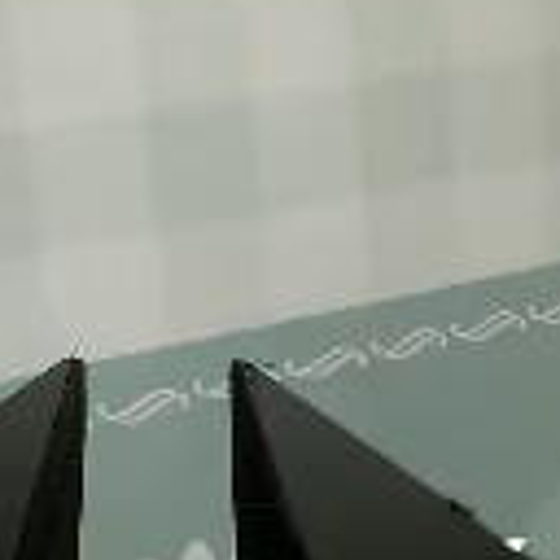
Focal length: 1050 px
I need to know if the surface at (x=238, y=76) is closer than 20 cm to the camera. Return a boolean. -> false
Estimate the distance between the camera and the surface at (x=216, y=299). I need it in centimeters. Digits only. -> 35.7
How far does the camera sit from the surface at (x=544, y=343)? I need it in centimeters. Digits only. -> 42.0
